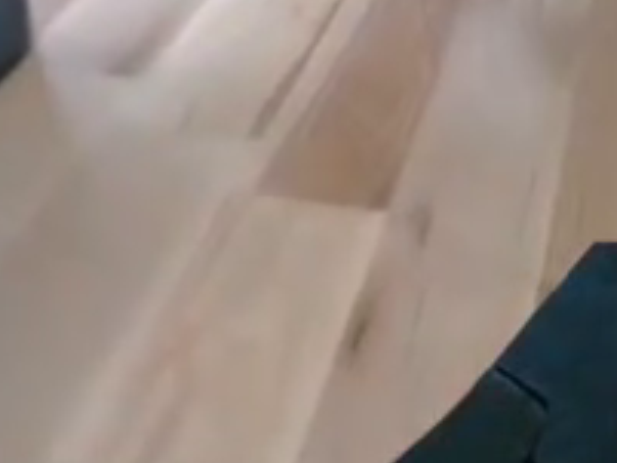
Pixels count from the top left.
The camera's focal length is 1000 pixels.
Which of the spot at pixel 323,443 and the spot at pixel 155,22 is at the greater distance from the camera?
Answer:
The spot at pixel 155,22
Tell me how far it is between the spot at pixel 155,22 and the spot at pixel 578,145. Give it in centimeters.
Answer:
15.5 cm
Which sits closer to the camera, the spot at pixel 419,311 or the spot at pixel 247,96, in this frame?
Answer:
The spot at pixel 419,311
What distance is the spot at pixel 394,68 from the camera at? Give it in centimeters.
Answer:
32.7 cm
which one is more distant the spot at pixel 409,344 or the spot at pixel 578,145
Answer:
The spot at pixel 578,145
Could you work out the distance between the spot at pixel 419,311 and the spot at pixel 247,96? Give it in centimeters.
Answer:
10.5 cm
